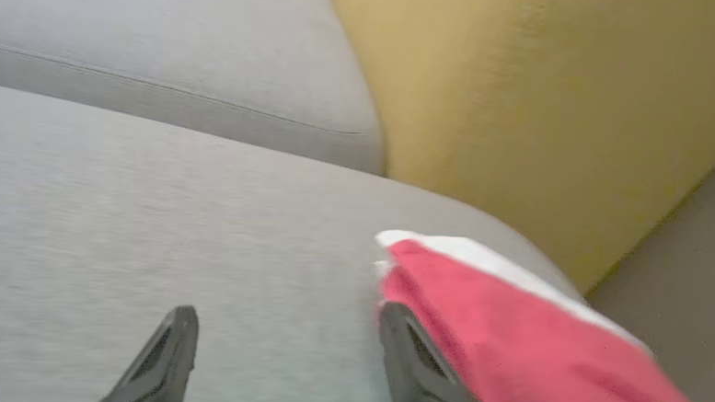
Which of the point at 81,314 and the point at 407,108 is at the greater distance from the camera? The point at 407,108.
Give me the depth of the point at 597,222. About 565 millimeters.
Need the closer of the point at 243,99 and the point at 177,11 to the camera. The point at 243,99.
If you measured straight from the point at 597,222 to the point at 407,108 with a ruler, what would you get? About 253 millimeters.
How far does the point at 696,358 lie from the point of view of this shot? About 513 millimeters.
